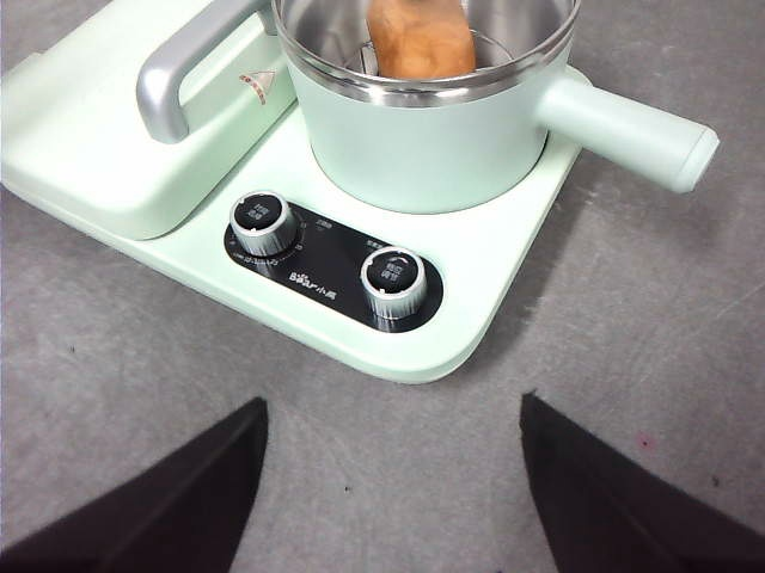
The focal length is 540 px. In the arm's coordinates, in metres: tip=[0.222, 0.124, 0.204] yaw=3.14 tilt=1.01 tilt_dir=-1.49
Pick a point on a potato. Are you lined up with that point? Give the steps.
Potato: at (420, 37)
Spot straight below the gripper: (438, 560)
Offset right in the image ≈ 0.009 m (measured in the arm's xy plane; from this camera angle, the point appears left of the landing spot)
Offset up in the image ≈ 0.215 m
Image right, in the arm's axes = (cos(yaw), sin(yaw)) = (cos(3.14), sin(3.14)) = (-1.000, 0.002)
Image up, in the arm's axes = (-sin(yaw), cos(yaw)) = (-0.002, -1.000)
Move = offset right * image right + offset up * image up = 0.009 * (-1.000, 0.002) + 0.215 * (-0.002, -1.000) = (-0.009, -0.215) m
Goal = tip + move = (0.222, 0.124) + (-0.009, -0.215) = (0.213, -0.091) m
Distance to move = sqrt((-0.009)^2 + (-0.215)^2) = 0.215 m
Lined up (within 0.02 m)? 0.215 >= 0.02, so no
